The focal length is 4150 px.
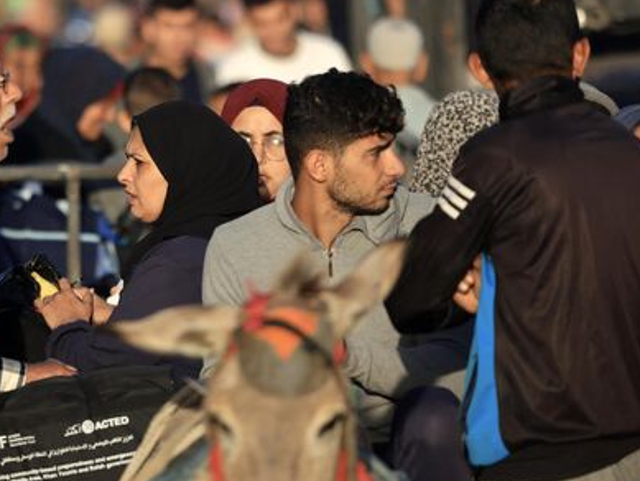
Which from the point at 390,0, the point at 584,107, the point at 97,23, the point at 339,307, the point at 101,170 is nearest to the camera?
the point at 339,307

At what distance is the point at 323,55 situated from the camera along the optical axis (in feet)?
89.3

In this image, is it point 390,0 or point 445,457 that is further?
point 390,0

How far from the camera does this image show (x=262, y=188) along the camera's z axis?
16997mm

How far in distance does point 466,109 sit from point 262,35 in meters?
12.4

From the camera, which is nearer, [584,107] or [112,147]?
[584,107]

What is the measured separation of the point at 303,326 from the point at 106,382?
3.51 meters

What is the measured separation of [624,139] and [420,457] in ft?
4.43

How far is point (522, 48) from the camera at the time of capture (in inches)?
462

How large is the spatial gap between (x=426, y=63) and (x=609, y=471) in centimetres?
1532

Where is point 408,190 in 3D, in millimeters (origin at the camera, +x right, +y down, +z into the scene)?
(300, -169, 14020)

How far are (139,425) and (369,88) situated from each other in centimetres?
128

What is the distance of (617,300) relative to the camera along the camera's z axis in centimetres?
1142

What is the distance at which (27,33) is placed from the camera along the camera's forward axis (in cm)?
2584

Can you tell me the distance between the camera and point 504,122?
37.6 feet

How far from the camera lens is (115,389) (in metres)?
12.9

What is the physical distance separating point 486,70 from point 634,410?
1149 mm

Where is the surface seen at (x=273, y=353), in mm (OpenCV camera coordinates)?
(-104, 254, 9369)

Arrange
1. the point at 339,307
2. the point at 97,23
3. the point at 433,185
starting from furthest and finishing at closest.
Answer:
the point at 97,23, the point at 433,185, the point at 339,307

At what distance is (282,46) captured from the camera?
27.2 m

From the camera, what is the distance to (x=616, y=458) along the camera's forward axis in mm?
11494

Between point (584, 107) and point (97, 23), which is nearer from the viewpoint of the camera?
point (584, 107)

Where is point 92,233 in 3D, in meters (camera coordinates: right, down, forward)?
(-1.16, -0.04, 21.22)
